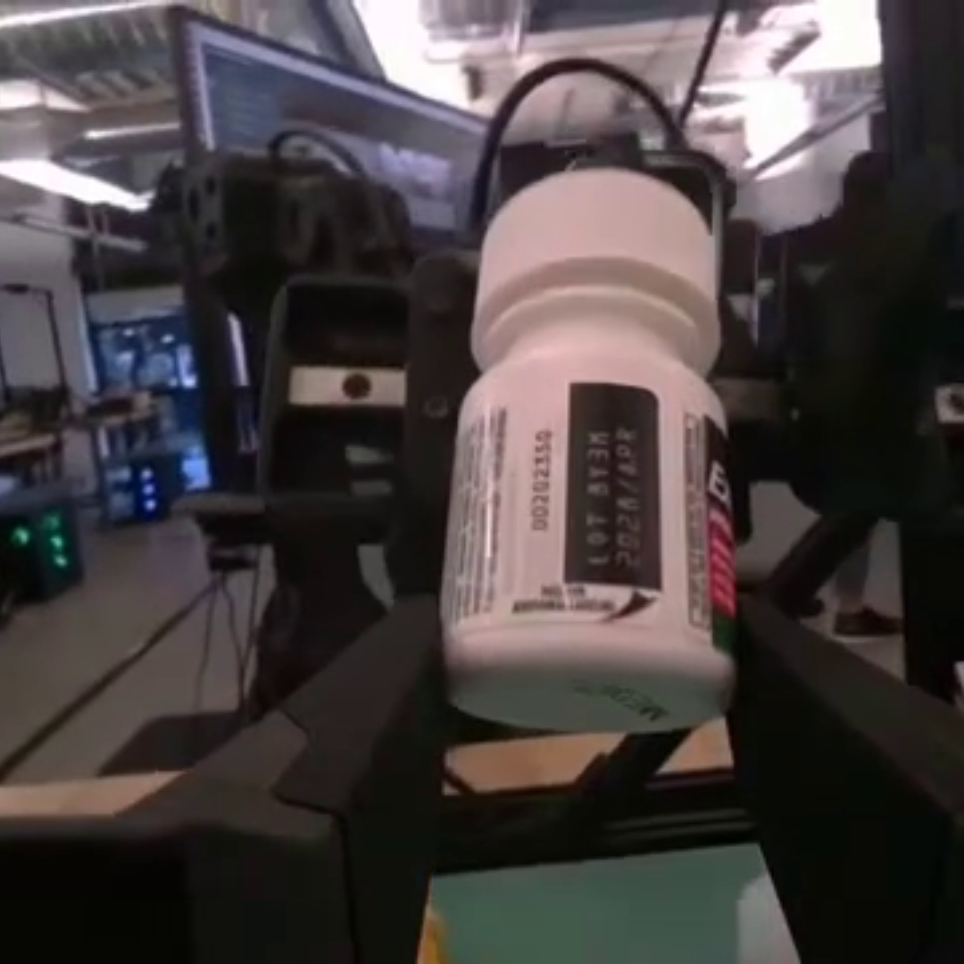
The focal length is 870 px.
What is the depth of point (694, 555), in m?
0.10
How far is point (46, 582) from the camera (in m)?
4.48
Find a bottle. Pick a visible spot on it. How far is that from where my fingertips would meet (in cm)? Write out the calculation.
Where the fingertips would meet: pixel (588, 641), depth: about 11.0 cm
Bottle: pixel (593, 574), depth: about 9.4 cm
Ahead = object depth - fingertip depth = 9.4 - 11.0 = -1.6 cm
Right of the fingertips: about -0.1 cm
Down from the fingertips: about -1.0 cm
Distance = sqrt(ahead^2 + right^2 + down^2) = sqrt((-1.6)^2 + (-0.1)^2 + (-1.0)^2) = 1.9 cm
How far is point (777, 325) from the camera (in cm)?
22.7
